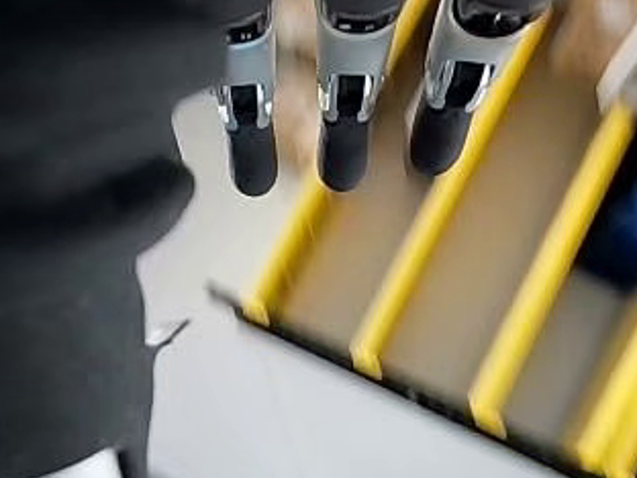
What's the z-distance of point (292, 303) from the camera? 1946 millimetres
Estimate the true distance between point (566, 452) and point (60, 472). 1681 millimetres
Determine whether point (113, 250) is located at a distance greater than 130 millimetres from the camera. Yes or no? No
